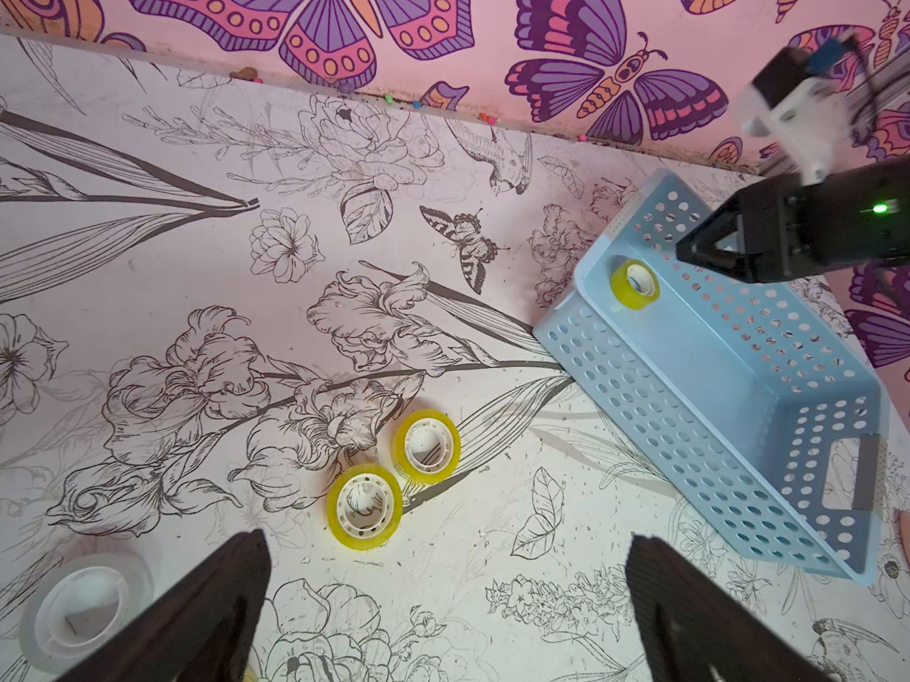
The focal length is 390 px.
(1) Side offset from my fingertips to the small yellow tape roll at (635, 283), in meters? Number only. Positive means right.
Solution: +0.200
(2) State the lateral offset of the big yellow tape roll at (366, 496) with respect to the gripper tips. Use meters. Number only. Count right as positive.
Solution: -0.056
(3) Is the blue basket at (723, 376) further left than the gripper is? Answer yes or no.
Solution: no
(4) Give the along-axis distance from the fingertip plane to the big yellow tape roll at (366, 496). Use meters. Number only.
Solution: 0.126
(5) By how much should the gripper move forward to bring its tips level with the blue basket, in meters? Number only.
Solution: 0.294
